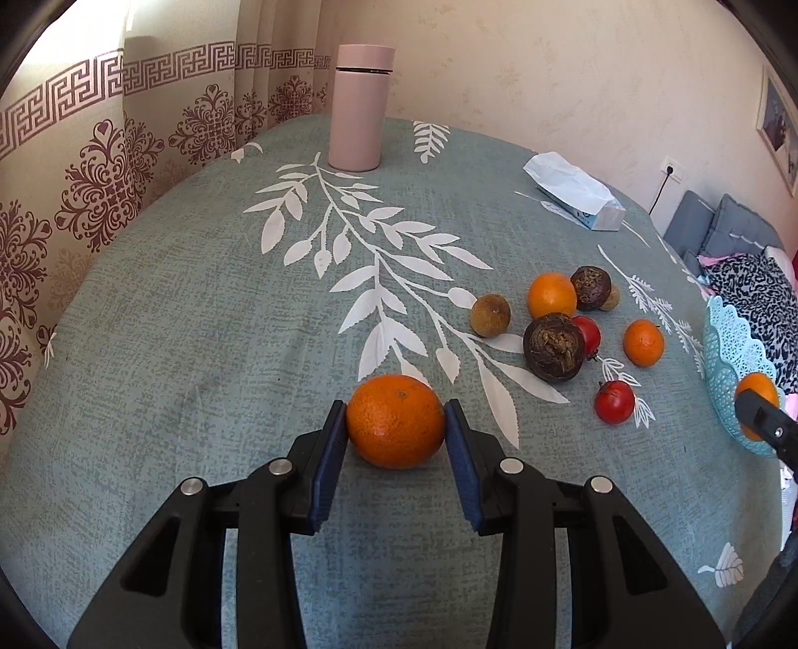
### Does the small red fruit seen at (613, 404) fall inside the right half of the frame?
Yes.

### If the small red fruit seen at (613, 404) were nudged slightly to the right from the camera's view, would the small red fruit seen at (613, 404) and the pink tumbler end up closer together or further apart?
Further apart.

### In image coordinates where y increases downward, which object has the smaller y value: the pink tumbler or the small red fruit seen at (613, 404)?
The pink tumbler.

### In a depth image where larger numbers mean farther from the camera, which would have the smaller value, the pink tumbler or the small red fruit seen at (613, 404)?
The small red fruit.

